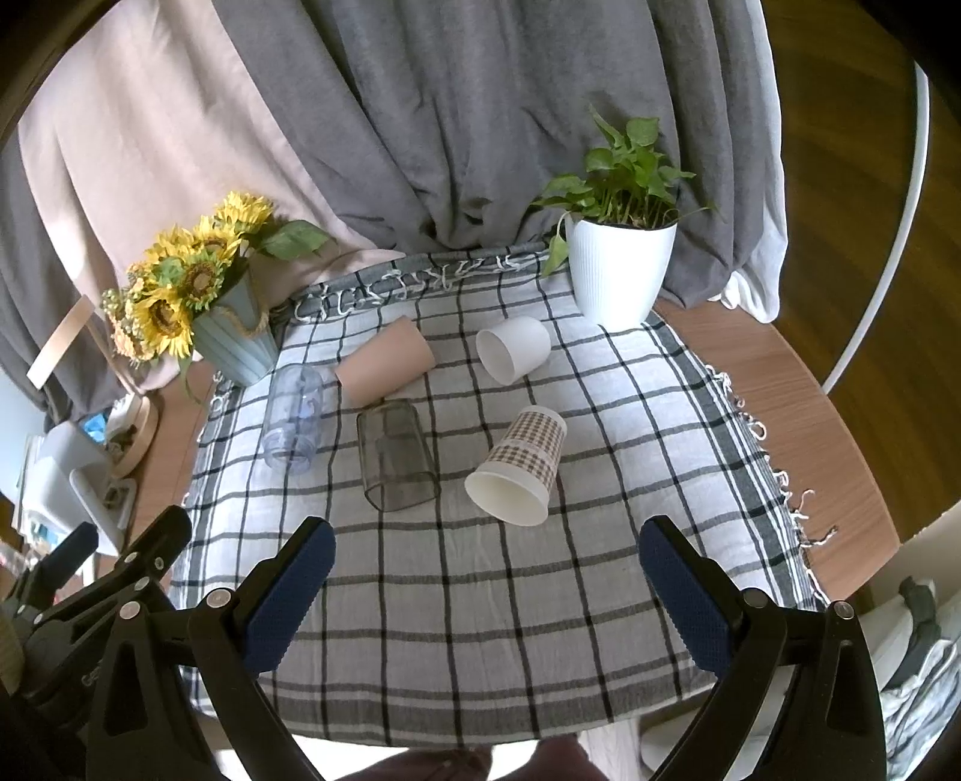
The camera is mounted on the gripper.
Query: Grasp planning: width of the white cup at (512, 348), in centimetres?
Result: 8.6 centimetres
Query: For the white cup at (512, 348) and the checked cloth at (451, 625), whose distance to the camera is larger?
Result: the white cup
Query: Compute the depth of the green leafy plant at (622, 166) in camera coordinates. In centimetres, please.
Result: 30.6 centimetres
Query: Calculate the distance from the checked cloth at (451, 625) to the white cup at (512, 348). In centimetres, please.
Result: 27.5 centimetres
